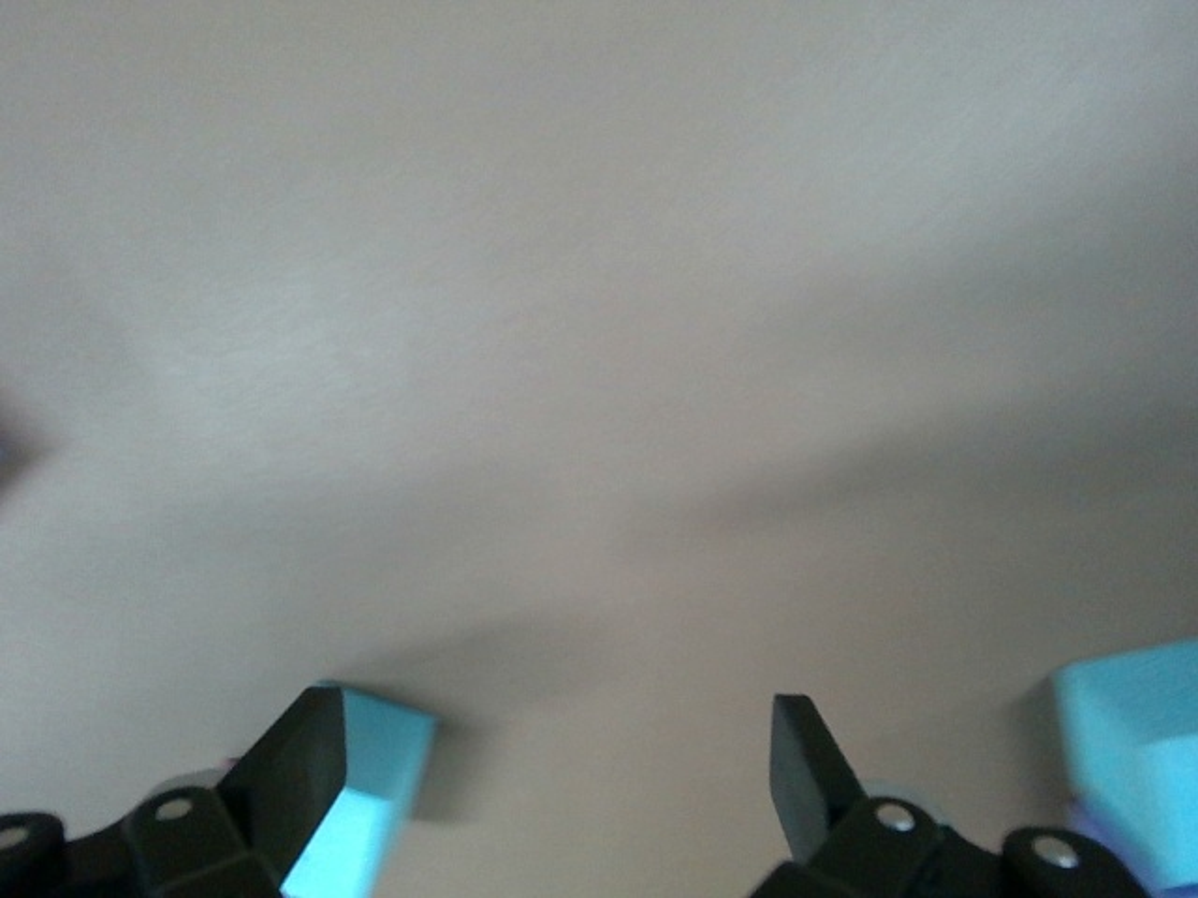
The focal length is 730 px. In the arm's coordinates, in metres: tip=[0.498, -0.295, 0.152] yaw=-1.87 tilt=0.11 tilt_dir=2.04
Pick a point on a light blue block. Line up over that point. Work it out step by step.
Light blue block: at (1129, 706)
Where the gripper would land: (609, 539)
Error right in the image ~ 0.204 m
Error up in the image ~ -0.057 m
Image right, in the arm's axes = (cos(yaw), sin(yaw)) = (cos(-1.87), sin(-1.87)) = (-0.295, -0.956)
Image up, in the arm's axes = (-sin(yaw), cos(yaw)) = (0.956, -0.295)
Move = error right * image right + error up * image up = 0.204 * (-0.295, -0.956) + (-0.057) * (0.956, -0.295) = (-0.115, -0.178) m
Goal = tip + move = (0.498, -0.295) + (-0.115, -0.178) = (0.383, -0.473) m
Distance to move = sqrt((-0.115)**2 + (-0.178)**2) = 0.212 m
Lined up already (within 0.02 m)? 0.212 >= 0.02, so no
